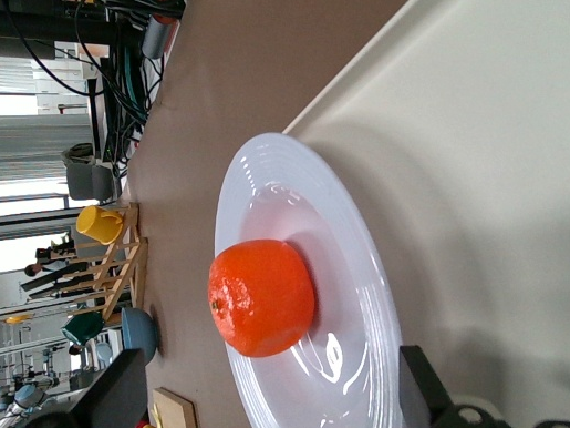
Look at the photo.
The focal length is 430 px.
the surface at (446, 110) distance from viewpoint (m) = 0.17
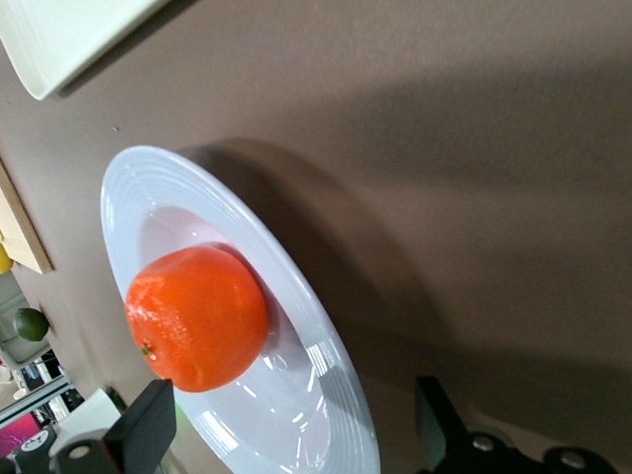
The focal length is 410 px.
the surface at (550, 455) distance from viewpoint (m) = 0.10
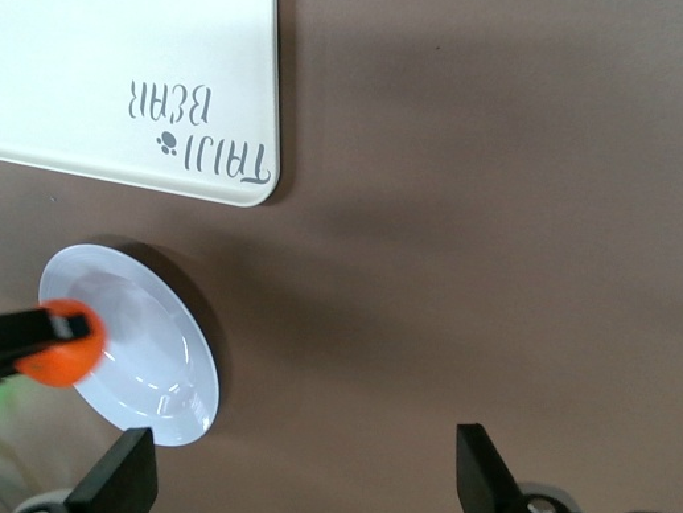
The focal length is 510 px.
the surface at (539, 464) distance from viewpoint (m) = 0.38
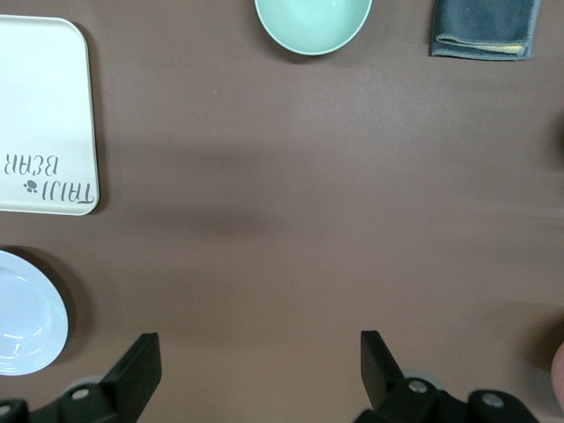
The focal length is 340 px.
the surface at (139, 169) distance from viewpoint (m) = 0.49
